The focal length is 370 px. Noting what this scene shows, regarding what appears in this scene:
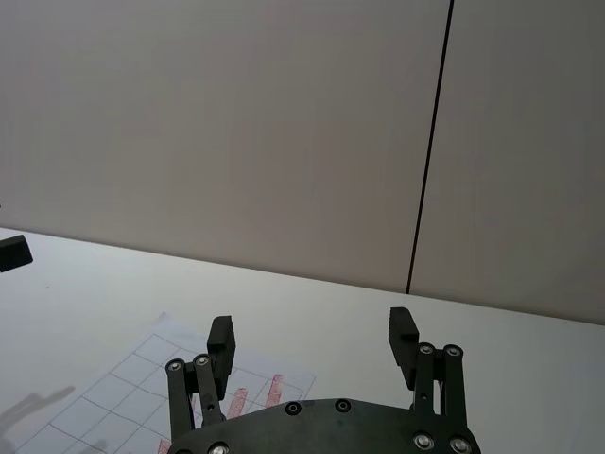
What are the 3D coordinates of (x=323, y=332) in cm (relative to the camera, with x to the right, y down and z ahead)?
(2.7, 12.5, 44.3)

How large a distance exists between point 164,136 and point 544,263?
1.748 feet

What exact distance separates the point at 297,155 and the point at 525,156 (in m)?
0.266

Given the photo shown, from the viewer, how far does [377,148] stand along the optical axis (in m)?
0.455

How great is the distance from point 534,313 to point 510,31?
333 mm

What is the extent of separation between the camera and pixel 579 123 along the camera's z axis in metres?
0.381

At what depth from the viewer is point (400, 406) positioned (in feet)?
1.170

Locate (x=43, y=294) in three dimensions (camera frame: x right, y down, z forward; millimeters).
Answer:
(-340, 89, 488)

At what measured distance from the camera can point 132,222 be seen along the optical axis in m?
0.619

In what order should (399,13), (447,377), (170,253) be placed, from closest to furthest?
(447,377) → (399,13) → (170,253)

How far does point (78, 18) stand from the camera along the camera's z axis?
503 mm

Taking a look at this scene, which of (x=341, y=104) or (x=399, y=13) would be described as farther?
(x=341, y=104)

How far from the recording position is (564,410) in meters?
0.350

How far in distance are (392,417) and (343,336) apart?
340 mm

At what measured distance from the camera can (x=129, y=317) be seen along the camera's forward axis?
1.488 ft

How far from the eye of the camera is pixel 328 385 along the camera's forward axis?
1.235 ft

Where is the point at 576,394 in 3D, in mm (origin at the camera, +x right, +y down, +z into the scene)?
(272, 166, 365)

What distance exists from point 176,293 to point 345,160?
28.4 centimetres

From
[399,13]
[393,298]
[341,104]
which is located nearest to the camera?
[399,13]

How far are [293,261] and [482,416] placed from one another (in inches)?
11.87

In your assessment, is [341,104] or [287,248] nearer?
[341,104]

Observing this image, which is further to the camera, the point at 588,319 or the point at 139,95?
the point at 139,95

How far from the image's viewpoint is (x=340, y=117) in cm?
45.5
